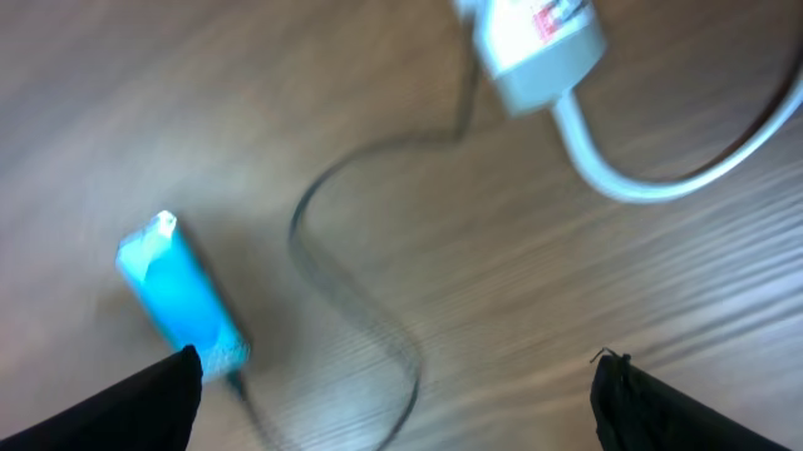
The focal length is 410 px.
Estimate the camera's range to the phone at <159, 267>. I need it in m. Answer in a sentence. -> Looking through the camera, the phone at <159, 267> is about 0.362m away.
